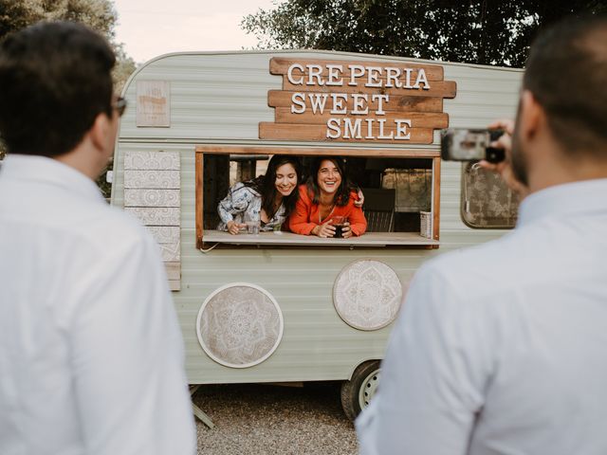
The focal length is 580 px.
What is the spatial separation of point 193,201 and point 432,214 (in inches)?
73.4

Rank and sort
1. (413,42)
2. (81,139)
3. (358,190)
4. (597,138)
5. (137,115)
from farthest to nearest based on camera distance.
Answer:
(413,42) > (358,190) > (137,115) > (81,139) > (597,138)

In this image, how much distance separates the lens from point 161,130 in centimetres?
434

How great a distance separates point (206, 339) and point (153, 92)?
189cm

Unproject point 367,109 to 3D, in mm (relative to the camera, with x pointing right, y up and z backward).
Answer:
(490, 904, -4473)

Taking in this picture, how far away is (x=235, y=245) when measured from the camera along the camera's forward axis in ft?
14.4

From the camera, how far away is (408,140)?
14.9ft

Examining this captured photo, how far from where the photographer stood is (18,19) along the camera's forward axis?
59.4ft

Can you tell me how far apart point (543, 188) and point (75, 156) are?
966 mm

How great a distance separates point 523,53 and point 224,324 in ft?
29.3

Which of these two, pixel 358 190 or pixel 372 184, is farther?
pixel 372 184

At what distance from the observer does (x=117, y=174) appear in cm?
432

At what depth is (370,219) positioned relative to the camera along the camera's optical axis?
635 centimetres

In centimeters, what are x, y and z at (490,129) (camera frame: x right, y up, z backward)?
(45, 24, -141)

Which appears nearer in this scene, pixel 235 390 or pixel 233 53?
pixel 233 53

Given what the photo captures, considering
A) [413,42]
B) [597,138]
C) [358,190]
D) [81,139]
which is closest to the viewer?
[597,138]

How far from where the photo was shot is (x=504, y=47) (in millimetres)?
11000

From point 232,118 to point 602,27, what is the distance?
11.6 feet

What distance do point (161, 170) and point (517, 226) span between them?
353 cm

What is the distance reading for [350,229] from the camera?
15.2 feet

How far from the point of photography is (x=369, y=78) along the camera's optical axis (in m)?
4.46

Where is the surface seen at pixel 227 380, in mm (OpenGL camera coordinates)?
(-582, -1168, -4453)

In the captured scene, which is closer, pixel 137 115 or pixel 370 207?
pixel 137 115
